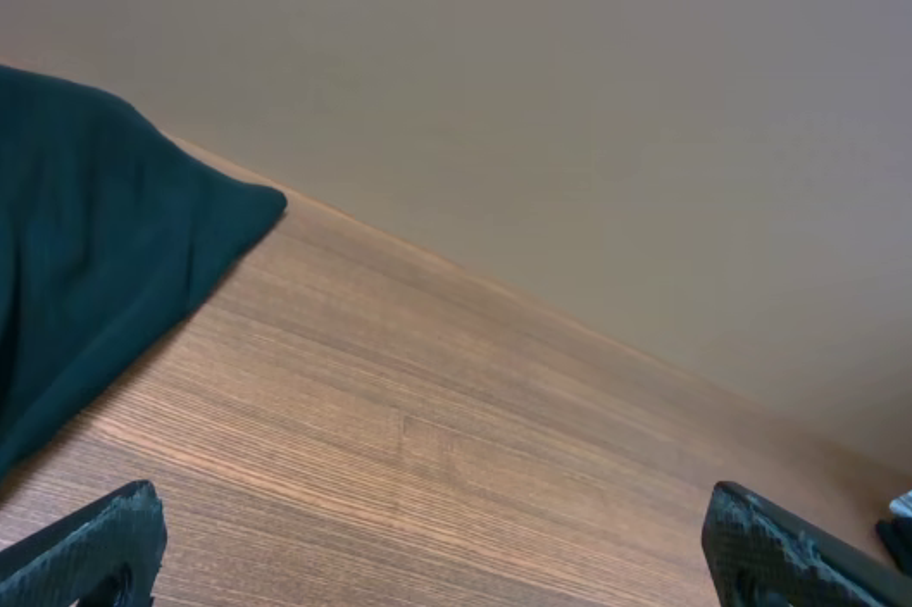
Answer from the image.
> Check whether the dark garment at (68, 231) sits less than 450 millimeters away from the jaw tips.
Yep
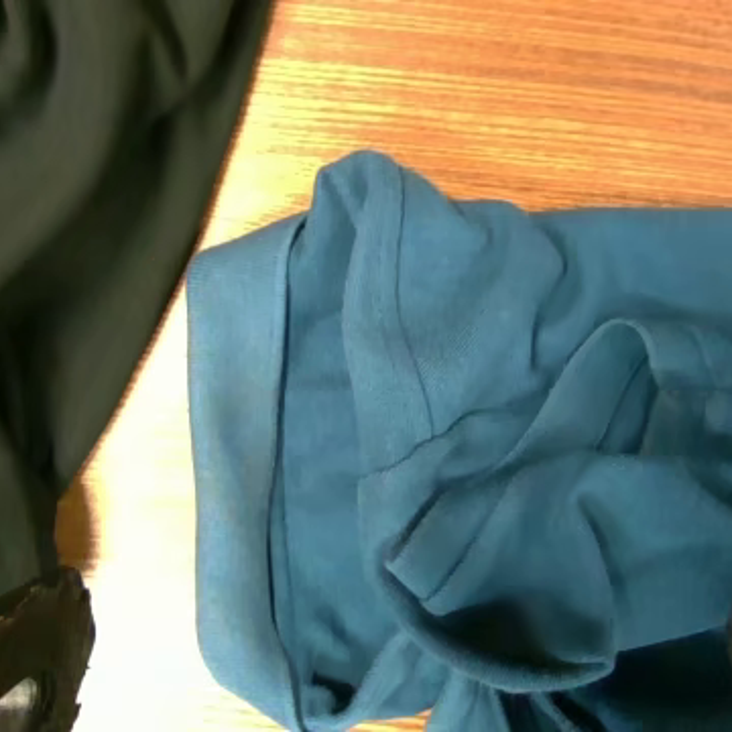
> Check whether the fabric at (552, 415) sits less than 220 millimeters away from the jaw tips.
Yep
